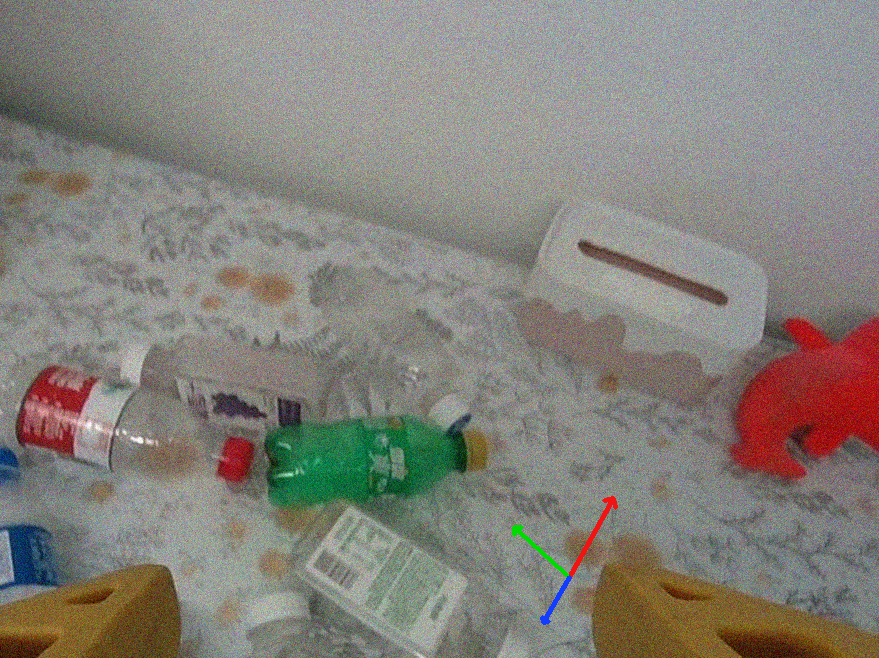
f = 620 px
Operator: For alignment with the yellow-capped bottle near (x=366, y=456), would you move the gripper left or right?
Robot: left
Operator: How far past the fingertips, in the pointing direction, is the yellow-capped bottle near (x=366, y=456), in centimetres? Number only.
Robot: 28
